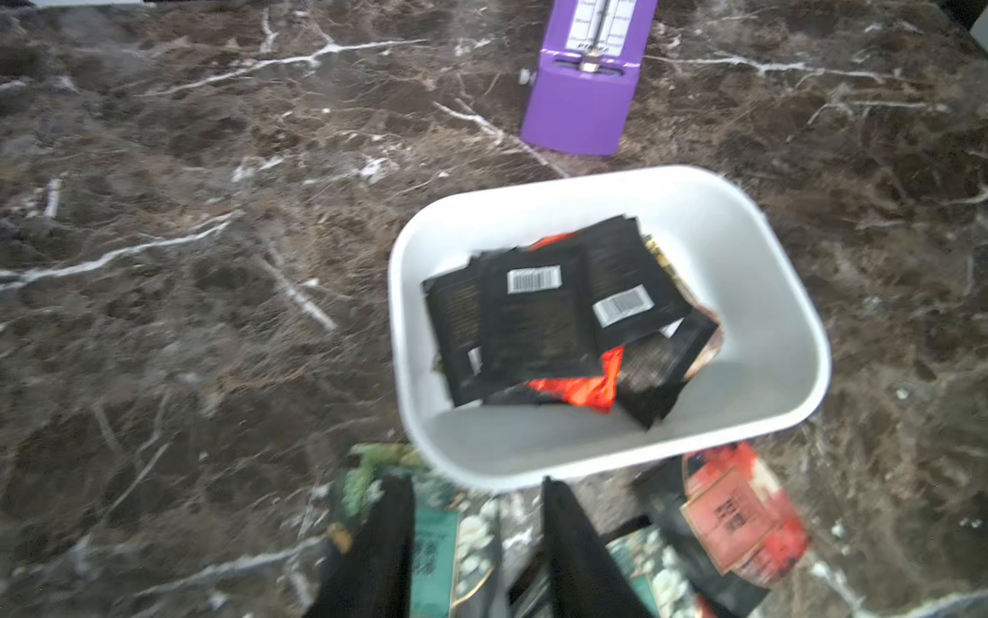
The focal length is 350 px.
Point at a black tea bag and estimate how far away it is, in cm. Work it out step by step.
Location: (536, 318)
Edges: (531, 251), (542, 378)
Size in the image = sqrt((542 - 531)^2 + (378 - 251)^2) = 127 px
Actual size: about 8.2 cm
Distance = focal length * actual size / size in the image = 350 * 8.2 / 127 = 22.6 cm
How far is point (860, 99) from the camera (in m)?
0.370
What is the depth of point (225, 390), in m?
0.239
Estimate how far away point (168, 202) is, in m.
0.291
